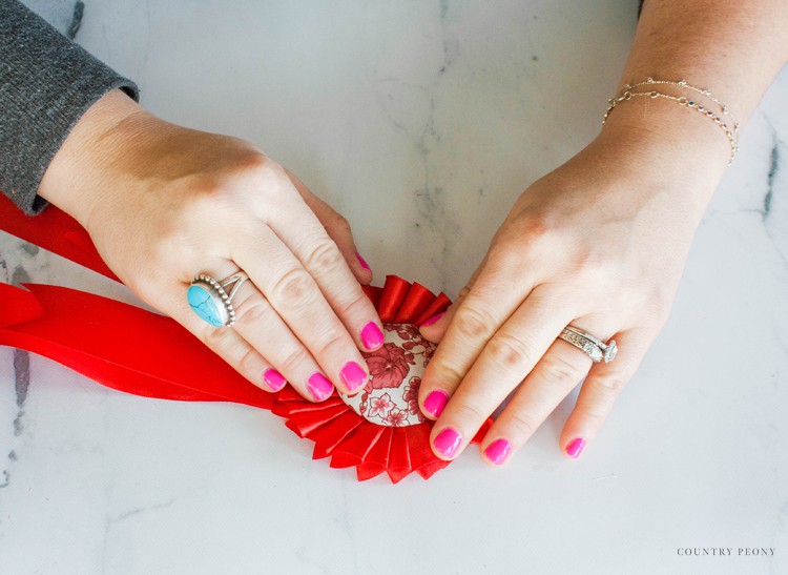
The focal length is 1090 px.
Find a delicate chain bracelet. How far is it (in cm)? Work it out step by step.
Pixel: (684, 103)
Edges: (624, 86), (738, 125)
Size in pixels = sqrt((738 - 624)^2 + (125 - 86)^2) = 120 px
Real size ≈ 5.2 cm
Distance = focal length * real size / size in pixels = 1090 * 5.2 / 120 = 47.2 cm
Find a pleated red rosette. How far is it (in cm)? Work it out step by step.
Pixel: (361, 431)
Edges: (357, 475), (414, 284)
Size in pixels = sqrt((414 - 357)^2 + (475 - 284)^2) = 199 px
Real size ≈ 8.2 cm
Distance = focal length * real size / size in pixels = 1090 * 8.2 / 199 = 44.9 cm
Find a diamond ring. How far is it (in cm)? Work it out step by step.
Pixel: (589, 344)
Edges: (561, 330), (615, 356)
Size in pixels = sqrt((615 - 561)^2 + (356 - 330)^2) = 60 px
Real size ≈ 2.5 cm
Distance = focal length * real size / size in pixels = 1090 * 2.5 / 60 = 45.4 cm
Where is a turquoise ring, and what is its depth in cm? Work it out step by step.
Pixel: (214, 298)
Edges: (200, 317), (240, 271)
Size in pixels = sqrt((240 - 200)^2 + (317 - 271)^2) = 61 px
Real size ≈ 2.5 cm
Distance = focal length * real size / size in pixels = 1090 * 2.5 / 61 = 44.7 cm
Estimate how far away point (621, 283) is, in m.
0.444
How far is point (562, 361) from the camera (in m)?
0.449
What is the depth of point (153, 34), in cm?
55.5
